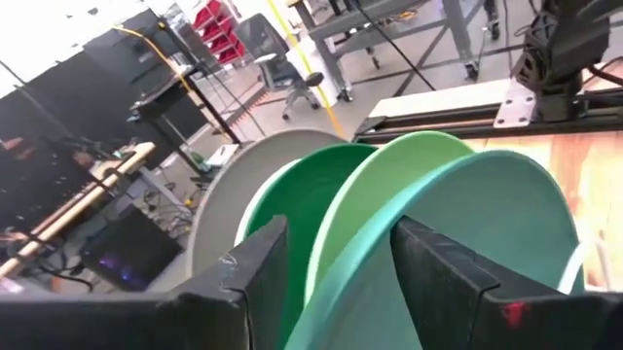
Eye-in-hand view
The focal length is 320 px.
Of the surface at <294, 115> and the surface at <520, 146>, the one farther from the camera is the surface at <294, 115>.
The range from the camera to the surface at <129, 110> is 2.50 m.
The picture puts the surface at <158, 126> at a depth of 2.62 m.
